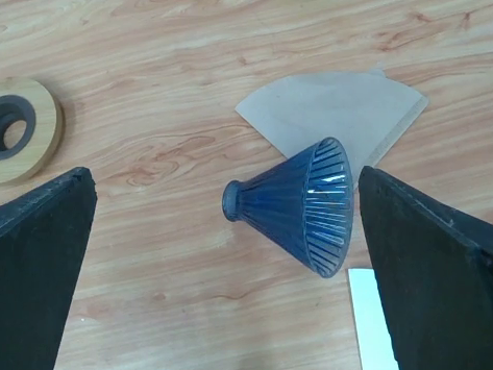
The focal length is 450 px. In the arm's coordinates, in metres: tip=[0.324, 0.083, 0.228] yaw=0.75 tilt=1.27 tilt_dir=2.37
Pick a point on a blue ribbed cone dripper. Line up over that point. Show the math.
Blue ribbed cone dripper: pixel (301, 205)
Where the gripper would land: (265, 250)
Offset right in the image ≈ 0.030 m
Offset up in the image ≈ 0.019 m
Image right, in the arm's axes = (cos(yaw), sin(yaw)) = (cos(0.75), sin(0.75)) = (0.732, 0.682)
Image up, in the arm's axes = (-sin(yaw), cos(yaw)) = (-0.682, 0.732)
Move = offset right × image right + offset up × image up = 0.030 × (0.732, 0.682) + 0.019 × (-0.682, 0.732) = (0.009, 0.034) m
New position = tip + move = (0.324, 0.083) + (0.009, 0.034) = (0.333, 0.117) m
Length of the move = √(0.009² + 0.034²) = 0.035 m
Lined up to begin with (within 0.02 m)? 0.035 ≥ 0.02, so no
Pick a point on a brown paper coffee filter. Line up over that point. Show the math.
Brown paper coffee filter: pixel (331, 112)
Where the gripper would land: (265, 250)
Offset right in the image ≈ 0.060 m
Offset up in the image ≈ 0.110 m
Image right, in the arm's axes = (cos(yaw), sin(yaw)) = (cos(0.75), sin(0.75)) = (0.732, 0.682)
Image up, in the arm's axes = (-sin(yaw), cos(yaw)) = (-0.682, 0.732)
Move = offset right × image right + offset up × image up = 0.060 × (0.732, 0.682) + 0.110 × (-0.682, 0.732) = (-0.031, 0.121) m
New position = tip + move = (0.324, 0.083) + (-0.031, 0.121) = (0.293, 0.204) m
Length of the move = √((-0.031)² + 0.121²) = 0.125 m
Lined up to begin with (within 0.02 m)? 0.125 ≥ 0.02, so no
